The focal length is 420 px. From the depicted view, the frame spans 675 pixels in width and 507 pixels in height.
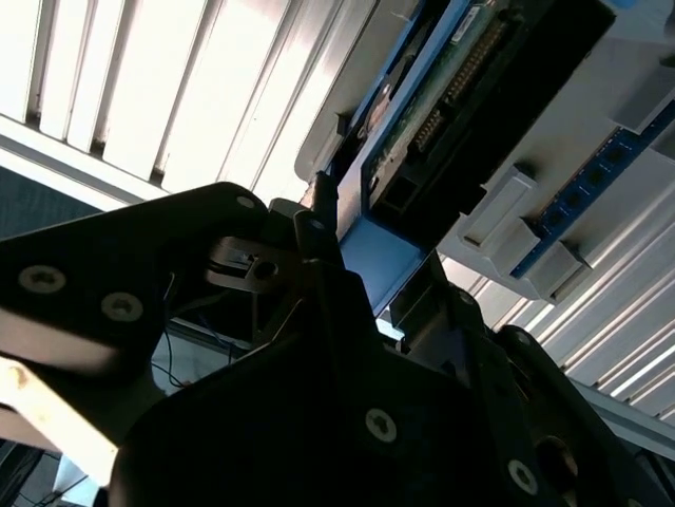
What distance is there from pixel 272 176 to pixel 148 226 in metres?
0.194

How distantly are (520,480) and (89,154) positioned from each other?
297mm

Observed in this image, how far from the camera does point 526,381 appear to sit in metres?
0.102

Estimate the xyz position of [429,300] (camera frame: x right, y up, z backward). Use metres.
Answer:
(0.027, -0.014, -0.120)

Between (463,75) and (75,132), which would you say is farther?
(75,132)

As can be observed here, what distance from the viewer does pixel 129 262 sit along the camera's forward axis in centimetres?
7.5

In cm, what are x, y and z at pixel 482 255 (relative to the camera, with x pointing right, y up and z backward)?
(10.1, -0.3, -28.9)

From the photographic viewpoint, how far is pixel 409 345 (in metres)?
0.119

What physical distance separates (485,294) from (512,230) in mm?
60

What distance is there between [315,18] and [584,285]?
26.2cm

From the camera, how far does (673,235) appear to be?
0.285 m

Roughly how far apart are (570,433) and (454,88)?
0.279 feet

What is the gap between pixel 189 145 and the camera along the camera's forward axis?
0.868ft

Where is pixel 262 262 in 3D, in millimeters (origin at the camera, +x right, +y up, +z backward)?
(-19, -3, -105)

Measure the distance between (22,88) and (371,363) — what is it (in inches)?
11.28

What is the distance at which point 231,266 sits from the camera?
103 mm

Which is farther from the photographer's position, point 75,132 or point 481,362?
point 75,132

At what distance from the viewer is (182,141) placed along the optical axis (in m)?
0.263

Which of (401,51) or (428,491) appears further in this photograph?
(401,51)

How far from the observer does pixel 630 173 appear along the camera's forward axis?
259mm

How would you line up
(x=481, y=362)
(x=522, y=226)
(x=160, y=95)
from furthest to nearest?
(x=522, y=226), (x=160, y=95), (x=481, y=362)

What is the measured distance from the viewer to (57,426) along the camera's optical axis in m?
0.063

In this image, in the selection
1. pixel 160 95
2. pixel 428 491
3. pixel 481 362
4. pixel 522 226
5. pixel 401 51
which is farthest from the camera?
pixel 522 226
